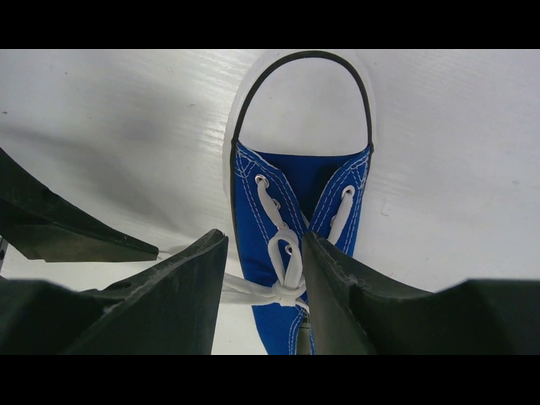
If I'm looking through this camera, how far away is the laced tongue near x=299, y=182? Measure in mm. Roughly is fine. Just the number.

153

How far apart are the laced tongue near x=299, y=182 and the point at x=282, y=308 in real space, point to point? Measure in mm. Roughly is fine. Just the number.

105

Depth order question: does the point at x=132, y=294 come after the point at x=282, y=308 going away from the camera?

No

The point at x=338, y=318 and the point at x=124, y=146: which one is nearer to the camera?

point at x=338, y=318

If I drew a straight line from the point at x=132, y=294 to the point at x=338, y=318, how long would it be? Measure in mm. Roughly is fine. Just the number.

54

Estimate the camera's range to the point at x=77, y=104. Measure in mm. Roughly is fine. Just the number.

181

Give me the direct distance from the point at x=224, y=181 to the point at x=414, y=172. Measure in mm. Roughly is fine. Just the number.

133

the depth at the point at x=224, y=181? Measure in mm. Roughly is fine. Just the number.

200

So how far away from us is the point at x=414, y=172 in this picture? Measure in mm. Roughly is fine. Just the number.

187

